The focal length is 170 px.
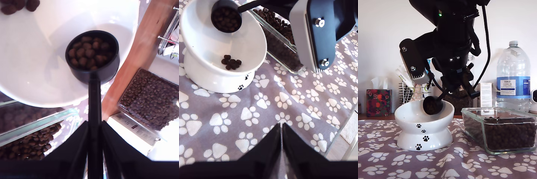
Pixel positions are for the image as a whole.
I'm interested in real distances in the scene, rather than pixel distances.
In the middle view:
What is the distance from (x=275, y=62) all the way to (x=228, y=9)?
0.486ft

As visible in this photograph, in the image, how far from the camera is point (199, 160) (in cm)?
21.4

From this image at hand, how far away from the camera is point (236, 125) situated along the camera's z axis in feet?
0.84

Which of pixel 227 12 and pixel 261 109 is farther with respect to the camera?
pixel 261 109

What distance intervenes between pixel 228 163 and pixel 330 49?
14.6cm

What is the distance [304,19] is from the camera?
5.51 inches

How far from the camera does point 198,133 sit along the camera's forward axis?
0.23m

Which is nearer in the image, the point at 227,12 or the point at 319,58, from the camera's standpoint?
the point at 319,58

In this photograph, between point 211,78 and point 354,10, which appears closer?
point 354,10

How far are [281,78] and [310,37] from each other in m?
0.20

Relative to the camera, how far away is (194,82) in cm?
26.7

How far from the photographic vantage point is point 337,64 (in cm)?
46.0

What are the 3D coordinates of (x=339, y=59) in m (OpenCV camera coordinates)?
(0.204, -0.086, 0.480)

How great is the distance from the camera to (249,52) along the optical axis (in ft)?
0.98

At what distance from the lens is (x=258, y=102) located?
0.962 ft

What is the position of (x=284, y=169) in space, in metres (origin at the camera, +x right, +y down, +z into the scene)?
(0.023, 0.116, 0.244)

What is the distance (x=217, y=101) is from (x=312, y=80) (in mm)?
220

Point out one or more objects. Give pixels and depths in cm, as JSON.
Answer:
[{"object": "black spoon", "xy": [226, 16], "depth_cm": 26.3}, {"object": "white food bowl", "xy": [202, 45], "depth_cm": 26.0}]
